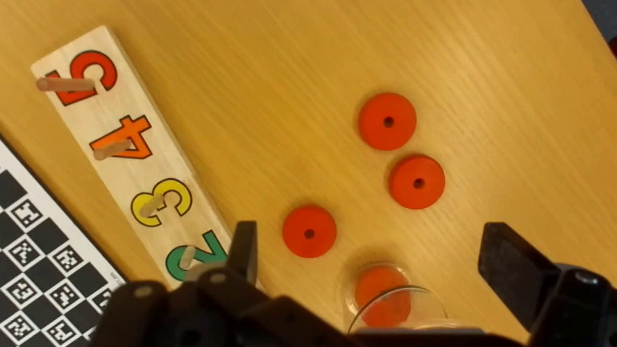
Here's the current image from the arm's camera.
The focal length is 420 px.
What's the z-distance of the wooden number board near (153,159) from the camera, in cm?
26.4 centimetres.
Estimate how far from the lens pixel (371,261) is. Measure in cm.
29.9 centimetres.
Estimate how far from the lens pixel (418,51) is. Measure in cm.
26.7 centimetres.
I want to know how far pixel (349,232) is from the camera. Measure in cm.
29.3 centimetres.
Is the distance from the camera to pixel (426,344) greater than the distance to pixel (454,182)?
No.
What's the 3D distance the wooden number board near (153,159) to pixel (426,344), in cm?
21.7 centimetres.
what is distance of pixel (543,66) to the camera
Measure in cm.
27.4 centimetres.
